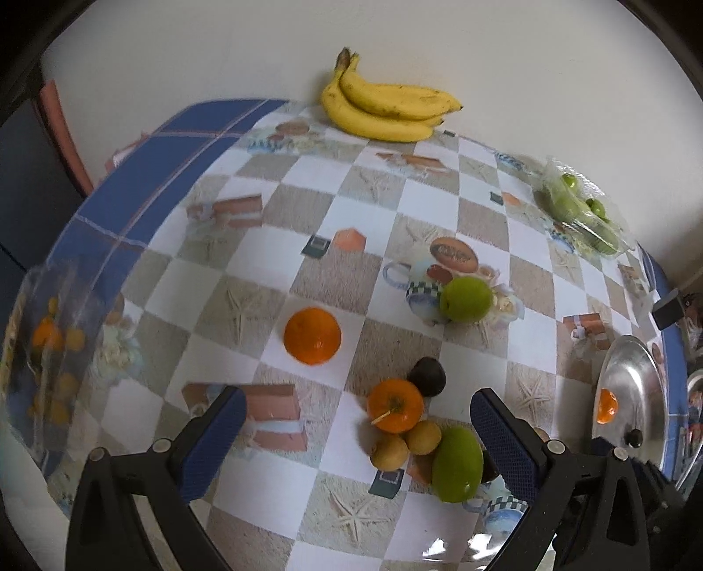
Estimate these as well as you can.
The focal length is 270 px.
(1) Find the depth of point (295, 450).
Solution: Point (295, 450) sits about 165 mm away.
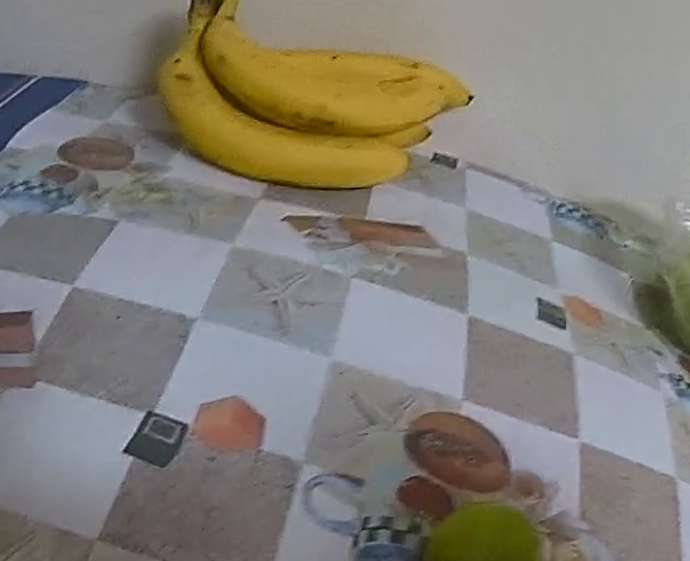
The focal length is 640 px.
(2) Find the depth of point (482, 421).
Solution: Point (482, 421) sits about 292 mm away.
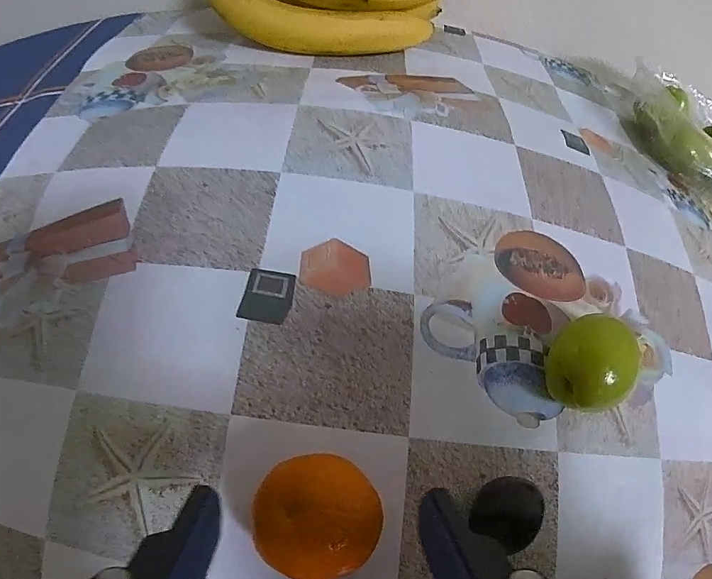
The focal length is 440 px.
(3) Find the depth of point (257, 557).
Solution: Point (257, 557) sits about 121 mm away.
